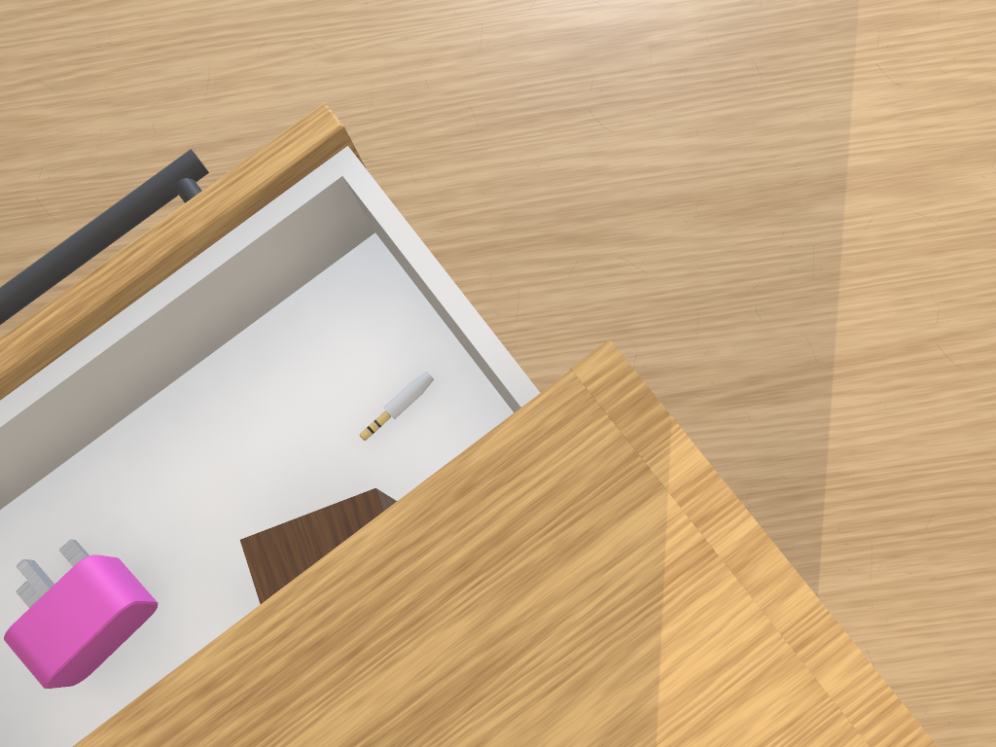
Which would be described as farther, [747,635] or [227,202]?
[227,202]

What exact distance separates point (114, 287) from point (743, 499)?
0.460 m

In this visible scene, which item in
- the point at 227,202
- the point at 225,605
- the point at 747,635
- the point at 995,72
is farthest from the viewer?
the point at 995,72

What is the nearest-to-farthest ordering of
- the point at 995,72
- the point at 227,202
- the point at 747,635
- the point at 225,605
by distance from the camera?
1. the point at 747,635
2. the point at 227,202
3. the point at 225,605
4. the point at 995,72

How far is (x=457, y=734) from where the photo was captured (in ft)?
1.154

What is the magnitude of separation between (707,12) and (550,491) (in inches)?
21.80

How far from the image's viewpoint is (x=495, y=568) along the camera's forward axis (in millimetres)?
361

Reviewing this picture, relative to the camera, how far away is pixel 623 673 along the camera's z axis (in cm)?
35.1

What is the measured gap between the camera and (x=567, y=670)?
353 millimetres

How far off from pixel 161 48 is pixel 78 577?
0.526m

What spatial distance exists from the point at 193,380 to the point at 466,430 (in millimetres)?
111

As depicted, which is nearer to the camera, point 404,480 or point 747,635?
point 747,635

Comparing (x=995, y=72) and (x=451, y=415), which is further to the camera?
(x=995, y=72)

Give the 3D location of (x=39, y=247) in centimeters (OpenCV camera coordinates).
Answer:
(-31.4, -8.6, 83.1)

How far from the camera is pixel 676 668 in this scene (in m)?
0.350

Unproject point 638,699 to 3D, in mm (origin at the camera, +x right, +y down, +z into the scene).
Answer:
(40, 94, 349)

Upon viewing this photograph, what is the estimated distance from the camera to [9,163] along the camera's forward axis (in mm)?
846

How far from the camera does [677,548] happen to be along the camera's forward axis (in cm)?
35.7

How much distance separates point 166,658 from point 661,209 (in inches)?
18.31

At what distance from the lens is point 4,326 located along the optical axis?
821mm

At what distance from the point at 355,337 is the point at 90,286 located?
0.351 ft

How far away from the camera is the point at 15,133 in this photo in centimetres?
85.0

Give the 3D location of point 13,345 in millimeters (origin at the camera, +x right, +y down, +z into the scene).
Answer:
(-162, -9, 407)
